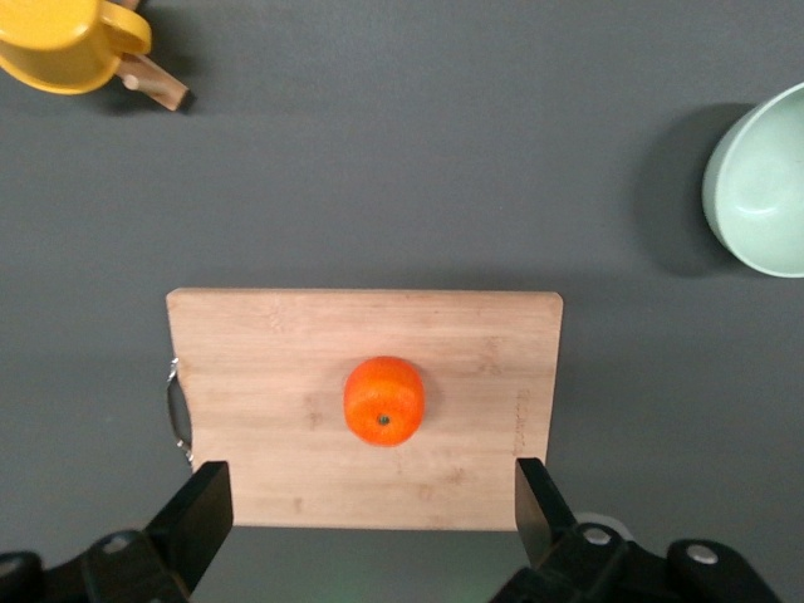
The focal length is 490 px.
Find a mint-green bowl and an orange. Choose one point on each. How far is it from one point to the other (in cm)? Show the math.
Mint-green bowl: at (755, 170), depth ~ 36.9 cm
Orange: at (383, 392), depth ~ 37.2 cm
Gap across the image ~ 33.2 cm
Depth gap = 37.2 - 36.9 = 0.3 cm
Straight-line distance = sqrt(gap across the image**2 + depth gap**2) = sqrt(33.2**2 + 0.3**2) = 33.2 cm
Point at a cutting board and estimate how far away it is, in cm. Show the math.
Pixel: (266, 357)
Edges: (188, 406), (550, 411)
Size in the image = sqrt((550 - 188)**2 + (411 - 406)**2) = 362 px
Real size ~ 32.5 cm
Distance = focal length * real size / size in the image = 490 * 32.5 / 362 = 44.0 cm
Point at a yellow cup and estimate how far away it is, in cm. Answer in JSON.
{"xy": [63, 47], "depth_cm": 27.0}
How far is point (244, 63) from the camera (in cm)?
36.1
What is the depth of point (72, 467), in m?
0.475
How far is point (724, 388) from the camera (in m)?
0.435
